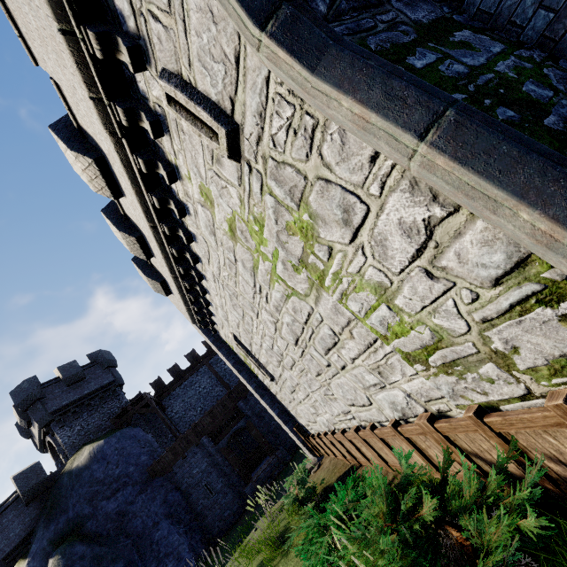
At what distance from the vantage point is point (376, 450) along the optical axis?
6.30 m

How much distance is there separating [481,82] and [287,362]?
6973mm

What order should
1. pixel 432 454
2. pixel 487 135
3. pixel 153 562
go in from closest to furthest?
pixel 487 135, pixel 432 454, pixel 153 562

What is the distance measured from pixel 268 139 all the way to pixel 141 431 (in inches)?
932

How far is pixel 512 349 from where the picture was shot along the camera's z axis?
2471 mm

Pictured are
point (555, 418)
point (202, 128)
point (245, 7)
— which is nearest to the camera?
point (245, 7)

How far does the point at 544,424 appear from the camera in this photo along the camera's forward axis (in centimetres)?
248

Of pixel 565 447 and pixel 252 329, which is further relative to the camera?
pixel 252 329

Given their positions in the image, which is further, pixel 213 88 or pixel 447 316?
pixel 213 88

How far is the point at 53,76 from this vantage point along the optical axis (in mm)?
5863

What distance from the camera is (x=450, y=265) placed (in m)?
2.42

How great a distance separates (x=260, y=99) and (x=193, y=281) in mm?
7884

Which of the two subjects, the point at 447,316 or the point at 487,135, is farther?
the point at 447,316

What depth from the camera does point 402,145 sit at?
1.89m

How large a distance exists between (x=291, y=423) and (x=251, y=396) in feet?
27.8

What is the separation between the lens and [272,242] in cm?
441

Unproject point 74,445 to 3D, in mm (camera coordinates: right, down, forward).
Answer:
(-15075, 11682, 20484)

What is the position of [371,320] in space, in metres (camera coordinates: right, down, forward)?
(1.16, 0.48, 3.74)

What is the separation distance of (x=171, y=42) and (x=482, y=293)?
4266 mm

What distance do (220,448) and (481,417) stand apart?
59.9 feet

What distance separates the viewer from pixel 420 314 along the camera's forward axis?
303cm

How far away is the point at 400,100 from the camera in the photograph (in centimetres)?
182

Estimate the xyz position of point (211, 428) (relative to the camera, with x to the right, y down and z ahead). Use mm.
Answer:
(-4807, 9644, 18875)
